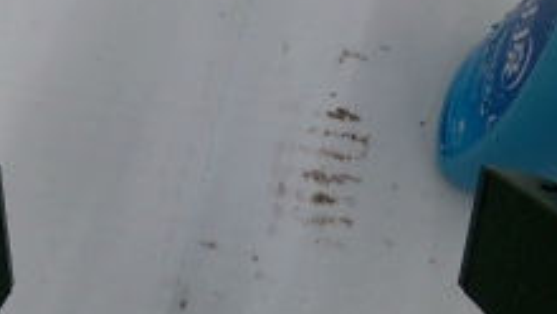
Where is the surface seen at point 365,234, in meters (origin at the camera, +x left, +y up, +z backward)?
(-0.041, -0.038, -0.277)

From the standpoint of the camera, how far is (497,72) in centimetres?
24.0

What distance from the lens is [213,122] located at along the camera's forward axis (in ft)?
0.938

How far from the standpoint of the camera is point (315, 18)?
1.002 feet

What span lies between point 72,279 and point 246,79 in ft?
0.449

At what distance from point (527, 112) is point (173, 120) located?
0.523ft

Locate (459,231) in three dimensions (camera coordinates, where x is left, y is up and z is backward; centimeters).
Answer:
(-8.6, -3.7, -28.2)

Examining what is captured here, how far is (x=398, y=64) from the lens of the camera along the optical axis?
30.2 cm

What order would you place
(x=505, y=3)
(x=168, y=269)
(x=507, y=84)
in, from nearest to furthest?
(x=507, y=84)
(x=168, y=269)
(x=505, y=3)

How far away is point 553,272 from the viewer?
0.091m

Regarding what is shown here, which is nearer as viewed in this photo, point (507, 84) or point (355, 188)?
point (507, 84)

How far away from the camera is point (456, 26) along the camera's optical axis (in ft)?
1.017

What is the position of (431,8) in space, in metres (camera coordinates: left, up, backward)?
(-0.079, 0.078, -0.312)

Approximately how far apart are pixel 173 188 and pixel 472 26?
178 millimetres

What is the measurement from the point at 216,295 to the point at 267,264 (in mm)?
29

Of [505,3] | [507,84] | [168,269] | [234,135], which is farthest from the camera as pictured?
[505,3]

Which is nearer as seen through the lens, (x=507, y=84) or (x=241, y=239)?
(x=507, y=84)

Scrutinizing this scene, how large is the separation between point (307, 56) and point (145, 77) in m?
0.087

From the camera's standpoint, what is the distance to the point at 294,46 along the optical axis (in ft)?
0.986

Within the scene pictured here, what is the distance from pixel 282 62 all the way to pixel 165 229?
0.107m

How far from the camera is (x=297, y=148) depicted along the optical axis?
0.938 feet

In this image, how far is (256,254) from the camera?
0.270 m
